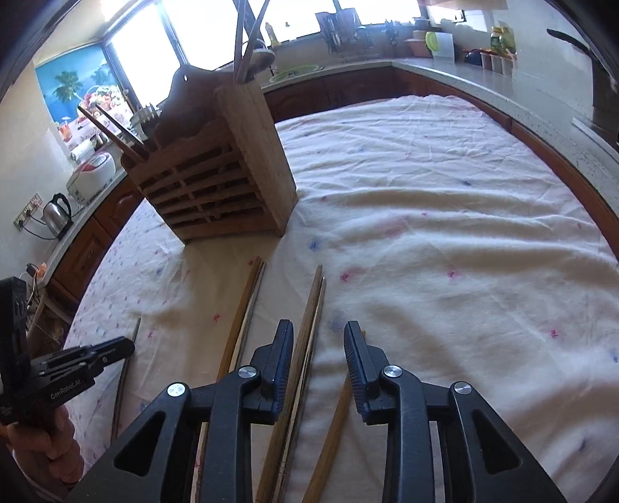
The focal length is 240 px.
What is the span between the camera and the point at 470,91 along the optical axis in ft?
1.033

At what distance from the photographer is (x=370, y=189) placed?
215 mm

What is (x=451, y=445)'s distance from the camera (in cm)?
4.4

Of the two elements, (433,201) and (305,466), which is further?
(433,201)

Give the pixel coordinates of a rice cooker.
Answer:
[95,172]

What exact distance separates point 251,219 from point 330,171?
11.7 centimetres

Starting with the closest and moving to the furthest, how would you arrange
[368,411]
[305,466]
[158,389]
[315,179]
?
1. [368,411]
2. [305,466]
3. [158,389]
4. [315,179]

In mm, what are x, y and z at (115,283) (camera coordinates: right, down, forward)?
(-297, 26, 263)

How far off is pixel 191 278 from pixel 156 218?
0.227 meters

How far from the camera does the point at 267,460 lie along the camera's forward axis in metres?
0.098

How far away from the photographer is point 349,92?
95.7 centimetres

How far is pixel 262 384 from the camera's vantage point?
71 mm

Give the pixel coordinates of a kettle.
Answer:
(58, 213)

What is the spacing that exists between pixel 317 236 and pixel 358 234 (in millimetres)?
35

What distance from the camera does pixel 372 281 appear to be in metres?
0.157

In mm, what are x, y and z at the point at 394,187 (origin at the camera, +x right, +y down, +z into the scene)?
(75, -73, 208)

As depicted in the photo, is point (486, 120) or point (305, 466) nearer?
point (305, 466)

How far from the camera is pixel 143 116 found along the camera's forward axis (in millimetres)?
176

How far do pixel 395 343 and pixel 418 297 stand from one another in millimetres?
34
